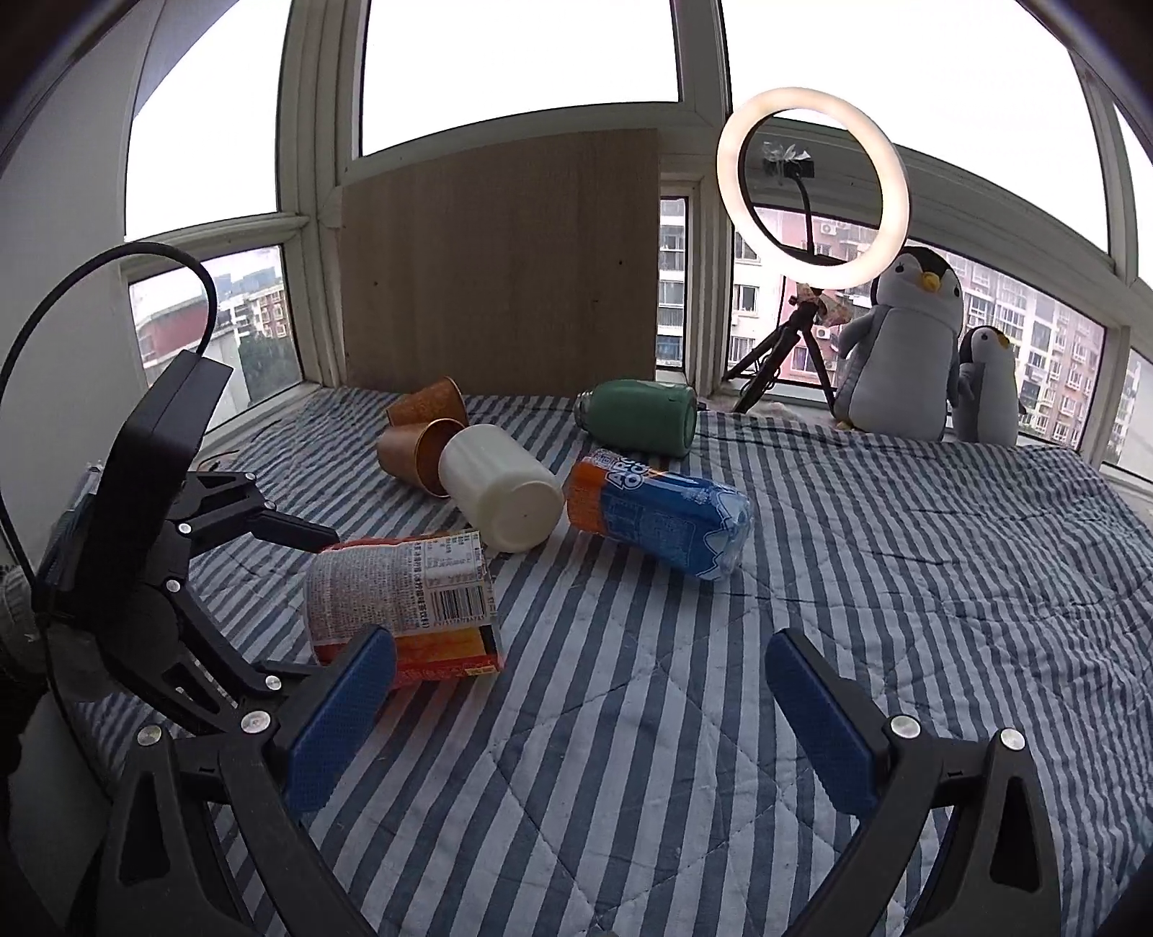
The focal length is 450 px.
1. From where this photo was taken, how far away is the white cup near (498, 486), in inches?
Approximately 12.0 inches.
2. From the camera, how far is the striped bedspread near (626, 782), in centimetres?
Looks like 18.1 centimetres.
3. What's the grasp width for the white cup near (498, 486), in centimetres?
6.7 centimetres or so.
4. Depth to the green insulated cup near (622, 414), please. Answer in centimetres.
45.3 centimetres, roughly.
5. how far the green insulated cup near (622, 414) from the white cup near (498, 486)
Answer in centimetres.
roughly 19.6 centimetres
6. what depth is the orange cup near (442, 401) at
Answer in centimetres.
Depth: 48.9 centimetres.
